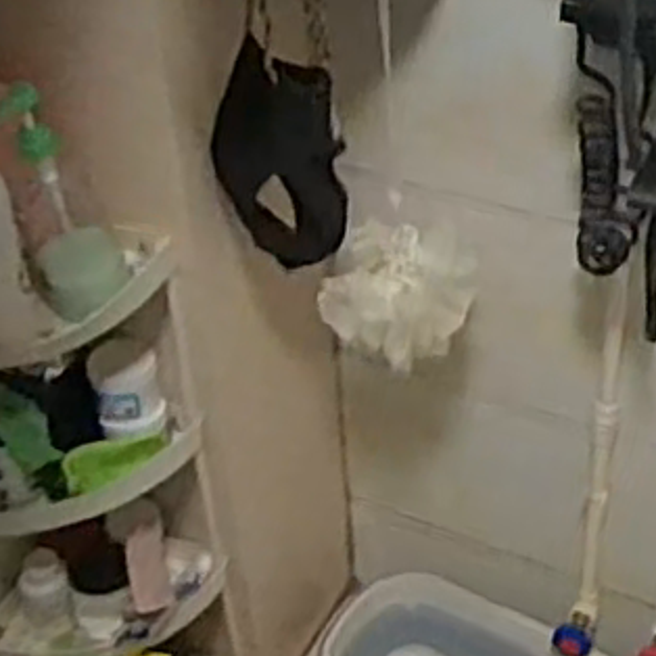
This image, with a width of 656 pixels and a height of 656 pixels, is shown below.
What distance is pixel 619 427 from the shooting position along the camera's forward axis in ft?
4.970

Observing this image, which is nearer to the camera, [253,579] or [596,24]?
[596,24]

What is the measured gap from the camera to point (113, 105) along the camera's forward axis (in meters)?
1.194

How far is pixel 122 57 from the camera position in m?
1.171

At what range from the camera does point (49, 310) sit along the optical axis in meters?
1.276

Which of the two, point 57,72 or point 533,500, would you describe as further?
point 533,500

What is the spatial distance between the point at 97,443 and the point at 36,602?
0.232 meters

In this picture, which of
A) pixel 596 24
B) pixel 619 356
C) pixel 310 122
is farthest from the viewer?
pixel 619 356

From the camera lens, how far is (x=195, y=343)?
1.416 metres

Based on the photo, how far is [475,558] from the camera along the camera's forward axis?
179.7cm

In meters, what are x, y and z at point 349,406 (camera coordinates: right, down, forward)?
(0.032, 0.110, 1.754)

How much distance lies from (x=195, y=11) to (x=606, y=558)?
906 millimetres

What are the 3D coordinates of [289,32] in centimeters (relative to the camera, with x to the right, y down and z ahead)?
(-3.6, -27.7, 115.3)

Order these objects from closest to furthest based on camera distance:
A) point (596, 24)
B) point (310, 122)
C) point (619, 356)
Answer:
1. point (596, 24)
2. point (310, 122)
3. point (619, 356)

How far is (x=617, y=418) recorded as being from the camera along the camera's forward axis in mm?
1508

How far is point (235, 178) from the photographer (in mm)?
1284

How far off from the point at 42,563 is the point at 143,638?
0.525ft

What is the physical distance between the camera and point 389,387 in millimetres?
1709

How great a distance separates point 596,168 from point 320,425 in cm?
63.4

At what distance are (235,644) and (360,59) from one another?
0.889 metres

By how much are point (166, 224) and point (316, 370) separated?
0.452 m

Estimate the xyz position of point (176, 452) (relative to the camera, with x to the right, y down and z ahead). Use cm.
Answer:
(-17.7, 14.6, 147.7)

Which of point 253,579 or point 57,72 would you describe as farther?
point 253,579
